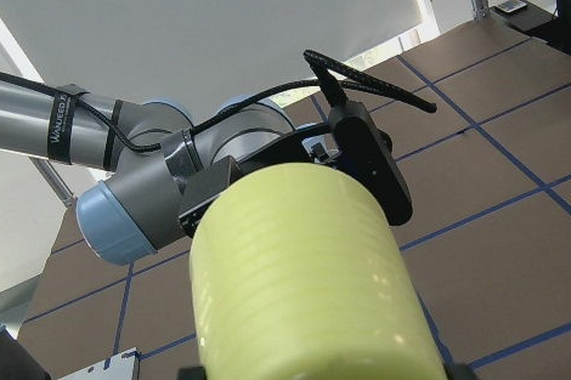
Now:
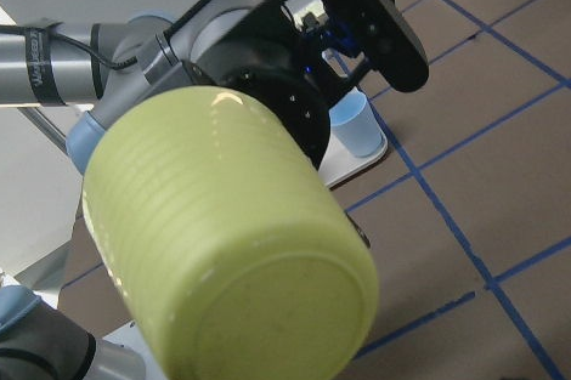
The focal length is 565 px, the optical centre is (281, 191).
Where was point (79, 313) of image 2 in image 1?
[38, 350]
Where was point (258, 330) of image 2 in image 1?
moved
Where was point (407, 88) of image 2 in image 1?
moved
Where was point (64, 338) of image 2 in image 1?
[20, 373]
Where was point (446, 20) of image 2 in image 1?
[438, 112]
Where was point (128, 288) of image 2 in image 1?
moved
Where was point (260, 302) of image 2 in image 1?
moved
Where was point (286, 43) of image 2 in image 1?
moved
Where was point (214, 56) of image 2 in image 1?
moved
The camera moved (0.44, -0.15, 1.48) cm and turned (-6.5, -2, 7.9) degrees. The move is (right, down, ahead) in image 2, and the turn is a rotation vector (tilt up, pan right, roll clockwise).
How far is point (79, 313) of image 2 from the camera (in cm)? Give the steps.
Same point in image 1: (38, 350)
Lens distortion: small
With the camera's turn undone = (38, 350) rotated by (6.5, 2, -7.9) degrees = (86, 310)
Parallax in x = 86 - 79 = 7 px, too small to triangulate
Estimated depth ≈ 105.7 cm
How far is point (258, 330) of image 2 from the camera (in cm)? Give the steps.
Same point in image 1: it moved, so can't triangulate
Estimated depth ≈ 16.6 cm
